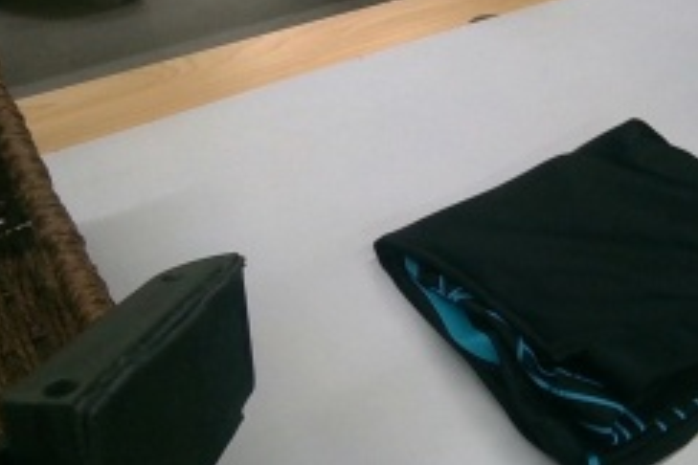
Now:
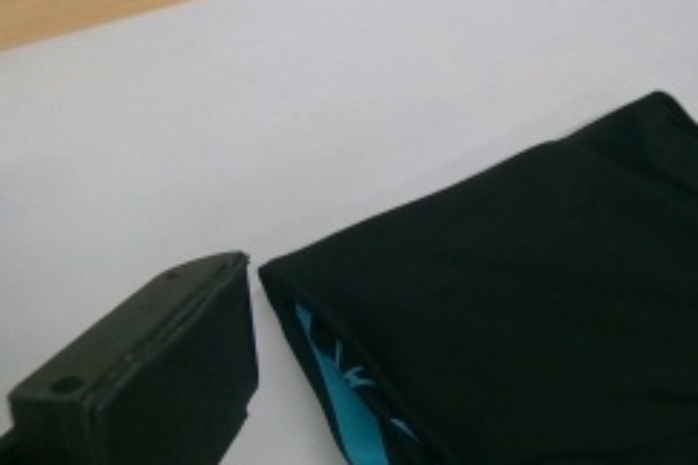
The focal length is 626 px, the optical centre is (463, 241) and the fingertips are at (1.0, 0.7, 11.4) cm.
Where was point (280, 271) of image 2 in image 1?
[393, 240]
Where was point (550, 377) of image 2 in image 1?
[584, 286]
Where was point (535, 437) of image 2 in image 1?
[581, 317]
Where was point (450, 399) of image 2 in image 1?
[523, 299]
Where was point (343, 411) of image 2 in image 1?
[450, 319]
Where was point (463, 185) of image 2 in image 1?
[507, 184]
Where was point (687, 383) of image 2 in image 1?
[674, 287]
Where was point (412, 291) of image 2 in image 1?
[485, 243]
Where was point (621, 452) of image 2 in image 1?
[636, 322]
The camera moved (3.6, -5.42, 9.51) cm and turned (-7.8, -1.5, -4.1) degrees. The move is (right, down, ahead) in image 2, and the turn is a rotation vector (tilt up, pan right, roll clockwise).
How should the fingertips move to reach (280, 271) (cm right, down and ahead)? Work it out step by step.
In image 1: (393, 240)
Lens distortion: small
Corrected for the turn = (393, 240) rotated by (7.8, 1.5, 4.1) degrees = (412, 150)
Disparity in x = 412 - 280 = 132 px
Pixels from centre = 412 - 463 = -51 px
Depth = (focal length * move right - pixels from centre * move ahead) / disparity = (626 * 3.6 - (-51) * 9.51) / 132 = (2253.6 - (-485.01)) / 132 = 2738.61 / 132 = 20.7 cm
Right of the camera = (x - centre x) * depth / focal length = (280 - 463) * 20.7 / 626 = -6.1 cm
Down from the camera = (y - centre y) * depth / focal length = (271 - 241) * 20.7 / 626 = 1.0 cm
Offset = (right, down, depth) - fingertips = (-6.1, 1.0, 20.7) - (1.0, 0.7, 11.4) = (-7.1, 0.3, 9.3) cm
Between the fingers? no
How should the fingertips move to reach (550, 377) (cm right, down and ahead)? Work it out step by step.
In image 1: (584, 286)
Lens distortion: small
Corrected for the turn = (584, 286) rotated by (7.8, 1.5, 4.1) degrees = (600, 210)
Disparity in y = 210 - 377 = -167 px
Pixels from centre = 210 - 241 = -31 px
Depth = (focal length * move down - pixels from centre * move ahead) / disparity = (626 * (-5.42) - (-31) * 9.51) / (-167) = (-3392.92 - (-294.81)) / (-167) = -3098.11 / (-167) = 18.6 cm
Right of the camera = (x - centre x) * depth / focal length = (550 - 463) * 18.6 / 626 = 2.6 cm
Down from the camera = (y - centre y) * depth / focal length = (377 - 241) * 18.6 / 626 = 4.0 cm
Offset = (right, down, depth) - fingertips = (2.6, 4.0, 18.6) - (1.0, 0.7, 11.4) = (1.6, 3.3, 7.2) cm
Between the fingers? no
